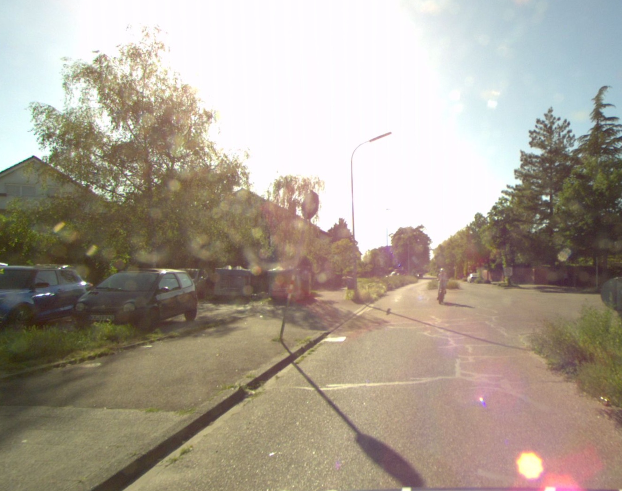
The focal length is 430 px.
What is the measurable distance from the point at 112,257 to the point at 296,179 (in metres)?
11.2

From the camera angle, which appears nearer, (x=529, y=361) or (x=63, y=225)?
(x=529, y=361)

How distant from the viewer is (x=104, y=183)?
2459cm

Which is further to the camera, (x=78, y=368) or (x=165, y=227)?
(x=165, y=227)

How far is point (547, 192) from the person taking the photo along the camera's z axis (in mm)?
39694

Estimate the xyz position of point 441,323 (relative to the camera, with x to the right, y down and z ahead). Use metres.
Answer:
(4.36, 2.56, 13.29)

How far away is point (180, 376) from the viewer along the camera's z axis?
22.5 feet

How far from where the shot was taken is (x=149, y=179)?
25.9 meters

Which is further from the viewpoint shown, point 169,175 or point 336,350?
point 169,175

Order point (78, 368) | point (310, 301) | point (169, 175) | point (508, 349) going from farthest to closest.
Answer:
1. point (169, 175)
2. point (310, 301)
3. point (508, 349)
4. point (78, 368)

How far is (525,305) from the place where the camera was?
18659mm

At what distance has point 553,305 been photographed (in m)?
18.5

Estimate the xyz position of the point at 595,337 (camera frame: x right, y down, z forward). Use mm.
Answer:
(4217, 1348, 5465)

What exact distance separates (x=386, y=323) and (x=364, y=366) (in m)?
6.32

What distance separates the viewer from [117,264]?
27713 millimetres

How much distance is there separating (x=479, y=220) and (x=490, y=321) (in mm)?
49084

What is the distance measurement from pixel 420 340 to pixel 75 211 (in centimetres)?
1963

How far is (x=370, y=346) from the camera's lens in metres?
9.33

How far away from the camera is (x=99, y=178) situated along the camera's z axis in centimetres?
2420

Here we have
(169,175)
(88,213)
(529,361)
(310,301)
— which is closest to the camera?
(529,361)

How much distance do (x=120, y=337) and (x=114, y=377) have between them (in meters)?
2.24

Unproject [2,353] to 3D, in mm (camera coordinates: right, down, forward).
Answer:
(-4509, 1698, 7640)

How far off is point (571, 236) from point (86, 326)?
32.9 metres
